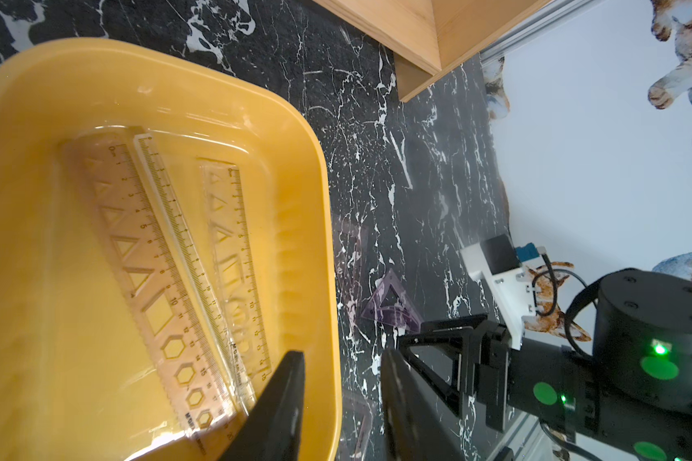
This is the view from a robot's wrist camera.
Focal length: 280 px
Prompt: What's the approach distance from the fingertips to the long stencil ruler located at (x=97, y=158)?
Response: Around 4.0 in to go.

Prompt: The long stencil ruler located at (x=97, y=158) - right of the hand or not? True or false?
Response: False

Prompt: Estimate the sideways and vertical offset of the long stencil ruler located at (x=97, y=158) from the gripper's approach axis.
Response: Shift 5.9 in to the left and 1.5 in up.

